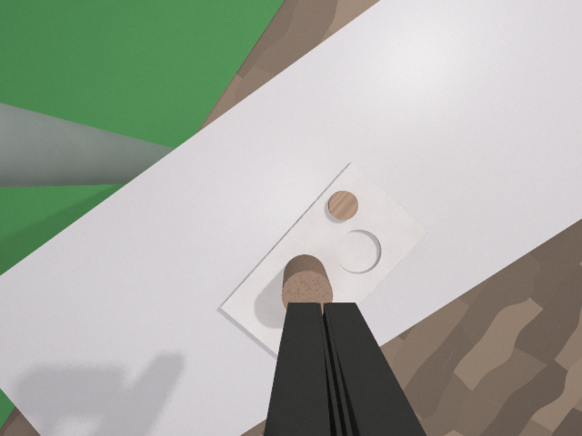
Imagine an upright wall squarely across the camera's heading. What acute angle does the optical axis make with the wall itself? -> 7°
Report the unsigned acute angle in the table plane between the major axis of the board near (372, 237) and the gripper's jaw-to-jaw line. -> 49°
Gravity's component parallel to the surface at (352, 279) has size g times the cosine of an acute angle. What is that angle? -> 90°
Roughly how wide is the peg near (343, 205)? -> 0.03 m
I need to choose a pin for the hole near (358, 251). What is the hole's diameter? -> 0.04 m
